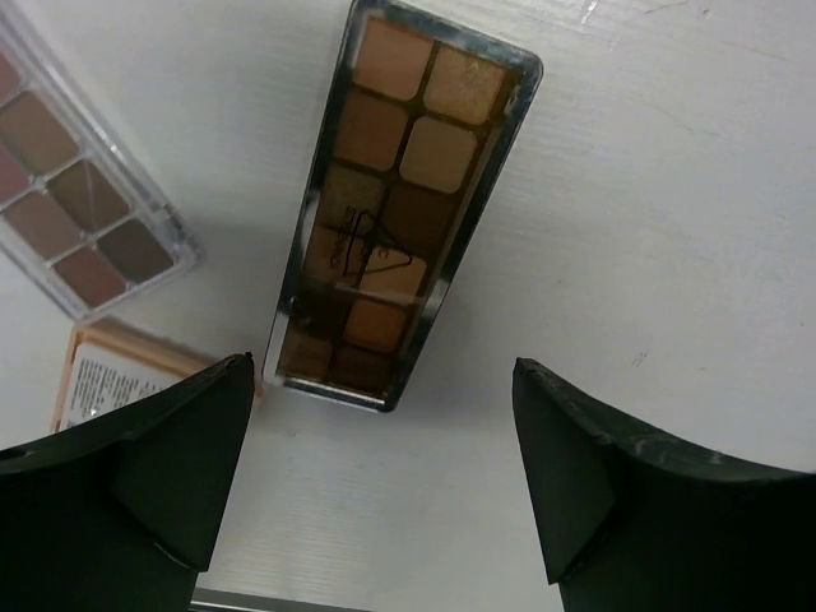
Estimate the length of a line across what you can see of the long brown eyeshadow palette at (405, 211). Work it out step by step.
Physical span ≈ 5.3 cm
Endpoints: (306, 185), (473, 229)
Apparent span = √((473 − 306)² + (229 − 185)²) = 173 px
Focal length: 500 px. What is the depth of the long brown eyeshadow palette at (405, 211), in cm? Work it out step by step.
Depth = focal length × physical span ÷ apparent span = 500 × 5.3 ÷ 173 = 15.3 cm
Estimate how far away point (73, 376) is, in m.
0.184
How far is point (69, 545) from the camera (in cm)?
6.9
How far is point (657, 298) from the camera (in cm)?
17.5
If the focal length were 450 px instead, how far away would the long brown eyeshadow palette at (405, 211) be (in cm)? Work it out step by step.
Depth = focal length × physical span ÷ apparent span = 450 × 5.3 ÷ 173 = 13.8 cm
